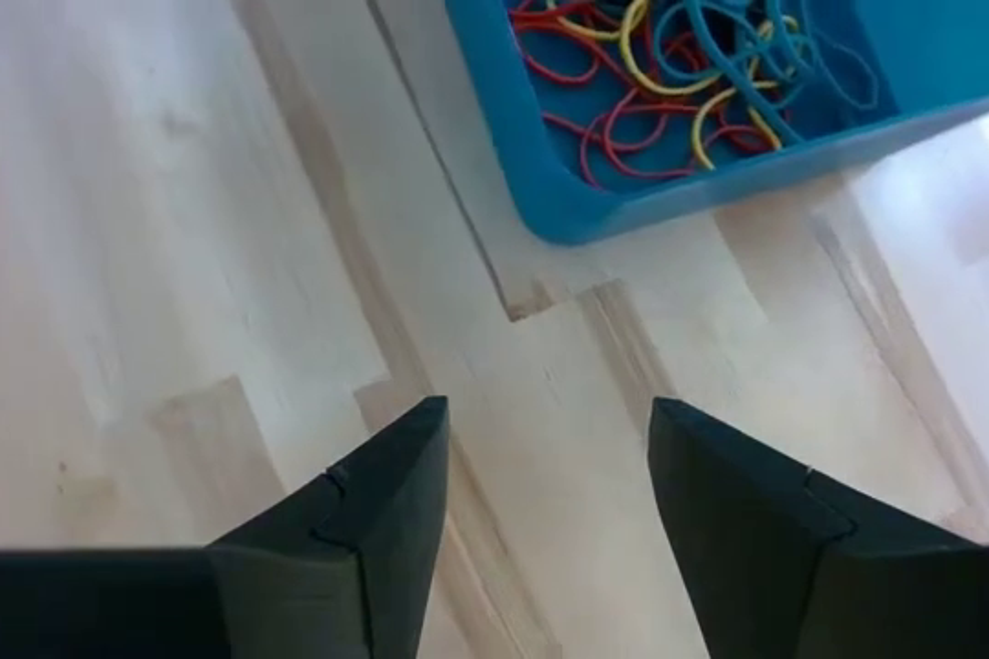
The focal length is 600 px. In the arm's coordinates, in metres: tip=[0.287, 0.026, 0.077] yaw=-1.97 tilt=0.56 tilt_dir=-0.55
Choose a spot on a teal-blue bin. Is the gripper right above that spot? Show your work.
Teal-blue bin: pixel (956, 54)
Where the gripper would land: (512, 437)
Gap right in the picture ≈ 0.172 m
Gap up in the picture ≈ 0.145 m
Picture right, in the arm's axes = (cos(yaw), sin(yaw)) = (cos(-1.97), sin(-1.97)) = (-0.389, -0.921)
Picture up, in the arm's axes = (-sin(yaw), cos(yaw)) = (0.921, -0.389)
Move = gap right × picture right + gap up × picture up = 0.172 × (-0.389, -0.921) + 0.145 × (0.921, -0.389) = (0.067, -0.215) m
Target = tip + move = (0.287, 0.026) + (0.067, -0.215) = (0.354, -0.189) m
Distance to move = √(0.067² + (-0.215)²) = 0.225 m
Lined up (within 0.02 m)? 0.225 ≥ 0.02, so no
